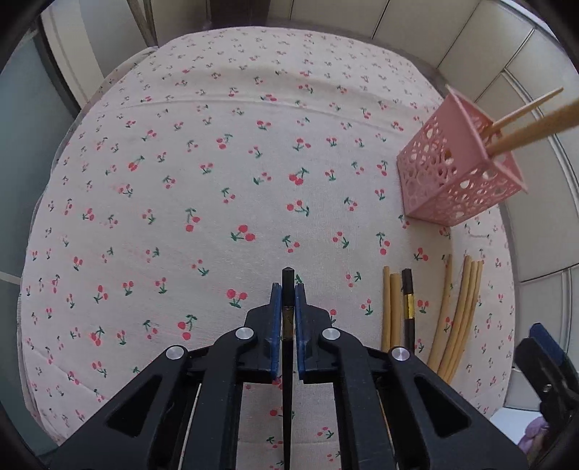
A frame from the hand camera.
* **lens-to-point (434,316) distance:** 6.3 inches.
* **lens-to-point (432,307) distance:** 6.4 inches.
* **lens-to-point (328,91) distance:** 8.7 inches.
* **lens-to-point (304,193) distance:** 6.9 inches.
